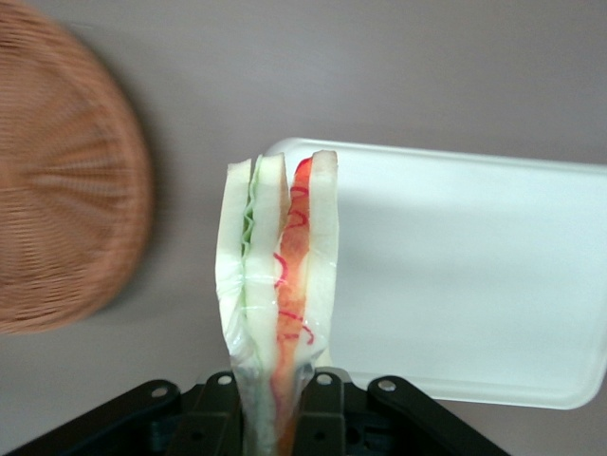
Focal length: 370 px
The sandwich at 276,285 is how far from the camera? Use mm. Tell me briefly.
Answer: About 121 mm from the camera.
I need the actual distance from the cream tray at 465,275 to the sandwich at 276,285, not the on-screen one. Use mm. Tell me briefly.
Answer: The distance is about 308 mm.
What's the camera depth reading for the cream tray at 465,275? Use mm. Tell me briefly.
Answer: 375 mm or so.
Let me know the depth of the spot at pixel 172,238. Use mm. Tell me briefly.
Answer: 372 mm from the camera.
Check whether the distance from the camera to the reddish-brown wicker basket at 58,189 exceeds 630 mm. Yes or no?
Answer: no
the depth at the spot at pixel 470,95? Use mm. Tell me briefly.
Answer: The depth is 332 mm.
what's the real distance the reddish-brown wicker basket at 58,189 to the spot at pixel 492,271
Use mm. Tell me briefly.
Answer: They're about 435 mm apart.
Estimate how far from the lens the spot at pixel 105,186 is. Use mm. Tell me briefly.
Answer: Approximately 347 mm.
